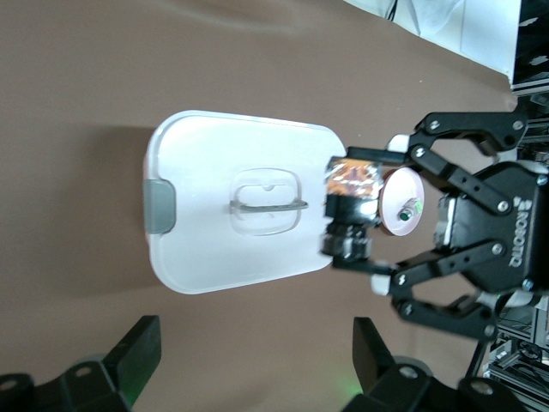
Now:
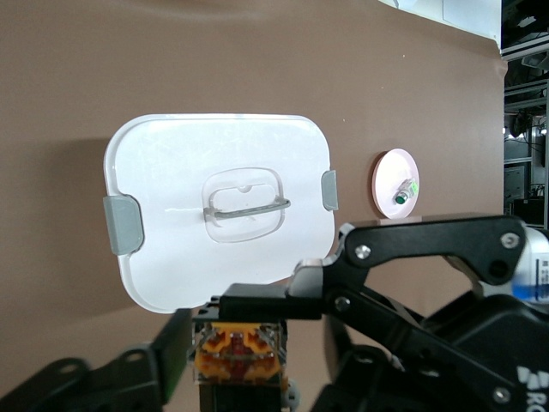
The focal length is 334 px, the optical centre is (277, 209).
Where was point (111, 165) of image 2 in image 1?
[155, 151]
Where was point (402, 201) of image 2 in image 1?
[406, 218]
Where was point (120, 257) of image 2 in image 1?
[152, 236]
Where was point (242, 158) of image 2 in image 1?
[269, 159]
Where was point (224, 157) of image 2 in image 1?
[253, 156]
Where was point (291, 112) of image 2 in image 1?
[312, 122]
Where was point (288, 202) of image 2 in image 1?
[306, 204]
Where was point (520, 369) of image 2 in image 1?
moved
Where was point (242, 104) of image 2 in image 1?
[268, 110]
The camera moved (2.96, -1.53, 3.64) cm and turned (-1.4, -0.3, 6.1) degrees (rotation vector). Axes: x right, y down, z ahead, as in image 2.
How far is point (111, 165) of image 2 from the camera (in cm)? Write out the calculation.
In image 1: (155, 151)
Lens distortion: small
Without the rotation = (155, 151) rotated by (1.4, 0.3, -6.1) degrees = (151, 156)
Parallax in x = 151 − 111 = 40 px
Pixels from centre = 151 − 277 = -126 px
Depth = (focal length × move right − pixels from centre × move ahead) / parallax = (334 × 2.96 − (-126) × 3.64) / 40 = (988.64 − (-458.64)) / 40 = 1447.28 / 40 = 36.2 cm
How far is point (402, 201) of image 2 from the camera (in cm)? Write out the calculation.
In image 1: (406, 218)
Lens distortion: small
Without the rotation = (406, 218) rotated by (1.4, 0.3, -6.1) degrees = (408, 196)
Parallax in x = 408 − 402 = 6 px, too small to triangulate
Depth by eye ≈ 87.8 cm
